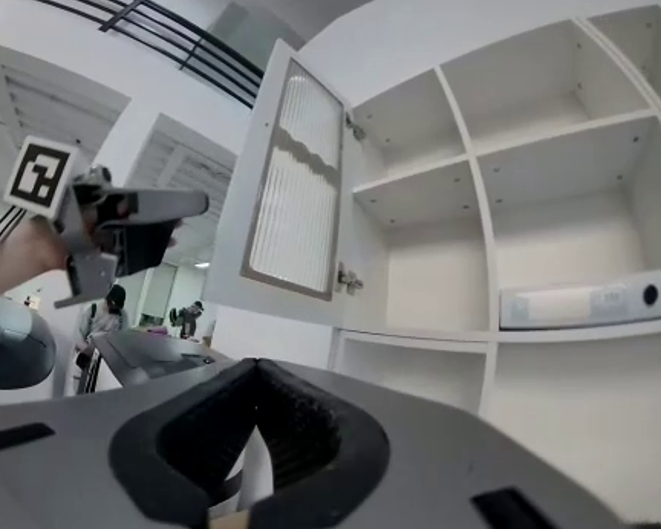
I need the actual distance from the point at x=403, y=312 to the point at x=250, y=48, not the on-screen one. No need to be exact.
148in
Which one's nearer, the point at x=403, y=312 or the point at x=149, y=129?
the point at x=403, y=312
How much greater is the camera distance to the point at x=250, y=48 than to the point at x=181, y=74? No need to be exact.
48in
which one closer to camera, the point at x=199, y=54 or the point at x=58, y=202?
the point at x=58, y=202
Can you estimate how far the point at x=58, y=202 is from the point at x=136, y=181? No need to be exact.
113in
